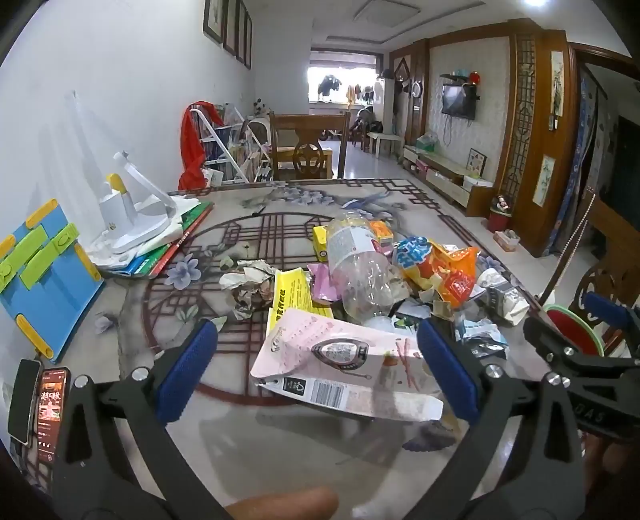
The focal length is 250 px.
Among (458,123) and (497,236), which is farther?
(458,123)

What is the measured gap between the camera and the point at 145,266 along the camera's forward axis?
1.192 feet

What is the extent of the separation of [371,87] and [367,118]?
80.8 centimetres

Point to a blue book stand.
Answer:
(44, 276)

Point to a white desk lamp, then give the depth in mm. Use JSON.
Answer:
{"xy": [132, 216], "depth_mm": 426}

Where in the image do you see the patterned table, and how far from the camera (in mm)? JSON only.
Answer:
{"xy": [224, 448], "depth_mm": 166}

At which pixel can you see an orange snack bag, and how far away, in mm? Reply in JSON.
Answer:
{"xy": [452, 276], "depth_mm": 247}

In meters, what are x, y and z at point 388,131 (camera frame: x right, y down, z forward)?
(1.441, -2.498, 4.535)

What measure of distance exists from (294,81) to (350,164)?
161.6 cm

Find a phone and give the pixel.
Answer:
[50,408]

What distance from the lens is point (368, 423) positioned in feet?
0.646

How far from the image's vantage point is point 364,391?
0.571 ft

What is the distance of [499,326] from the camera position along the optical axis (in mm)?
282

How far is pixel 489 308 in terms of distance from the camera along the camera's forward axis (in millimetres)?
292

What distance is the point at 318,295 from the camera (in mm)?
285

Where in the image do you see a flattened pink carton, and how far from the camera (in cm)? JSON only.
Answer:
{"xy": [340, 360], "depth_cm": 17.1}

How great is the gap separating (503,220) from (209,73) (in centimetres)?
274.9

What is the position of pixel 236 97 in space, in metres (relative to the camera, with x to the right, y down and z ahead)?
(-0.786, -1.474, 1.922)

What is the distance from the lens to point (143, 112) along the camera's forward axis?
0.580 m

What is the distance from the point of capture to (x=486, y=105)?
2.016m

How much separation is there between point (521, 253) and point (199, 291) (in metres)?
2.552

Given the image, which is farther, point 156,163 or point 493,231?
point 493,231

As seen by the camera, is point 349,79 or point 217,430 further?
point 349,79
